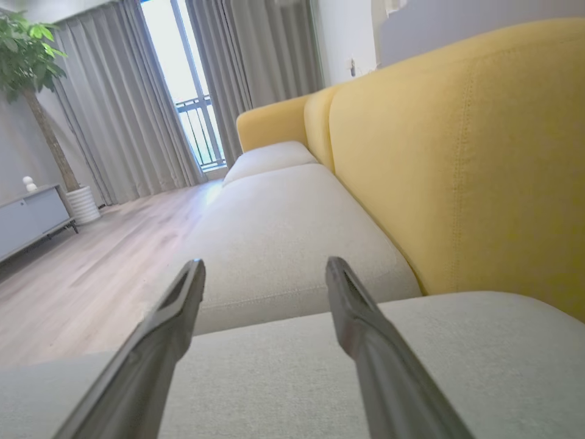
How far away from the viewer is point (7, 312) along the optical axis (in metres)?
1.415

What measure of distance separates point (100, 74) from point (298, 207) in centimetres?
352.1

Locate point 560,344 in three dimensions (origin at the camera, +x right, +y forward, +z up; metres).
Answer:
(0.277, 0.317, -0.129)

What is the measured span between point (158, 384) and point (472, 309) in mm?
425

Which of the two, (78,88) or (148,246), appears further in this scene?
(78,88)

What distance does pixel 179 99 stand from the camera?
3.494 meters

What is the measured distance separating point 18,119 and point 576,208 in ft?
12.600

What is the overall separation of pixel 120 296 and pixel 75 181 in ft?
7.474

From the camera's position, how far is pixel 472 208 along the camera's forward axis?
470 mm

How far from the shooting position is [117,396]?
0.181 feet

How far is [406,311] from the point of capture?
40.8 cm

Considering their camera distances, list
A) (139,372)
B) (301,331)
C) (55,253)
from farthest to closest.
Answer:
(55,253)
(301,331)
(139,372)

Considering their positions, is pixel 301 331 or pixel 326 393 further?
pixel 301 331

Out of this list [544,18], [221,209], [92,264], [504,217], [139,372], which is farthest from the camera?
[92,264]

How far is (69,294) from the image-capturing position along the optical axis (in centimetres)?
146.2

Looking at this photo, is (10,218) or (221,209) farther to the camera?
(10,218)

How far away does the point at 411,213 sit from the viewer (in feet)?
1.949

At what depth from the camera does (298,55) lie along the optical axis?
10.706 feet

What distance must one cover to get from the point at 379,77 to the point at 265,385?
0.798 m

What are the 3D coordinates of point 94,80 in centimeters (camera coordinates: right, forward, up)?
(-220.3, 321.8, 156.0)

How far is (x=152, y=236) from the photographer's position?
2.118 meters

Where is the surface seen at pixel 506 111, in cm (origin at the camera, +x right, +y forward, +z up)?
(27.5, 42.2, 13.9)

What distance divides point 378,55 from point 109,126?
314.3 cm
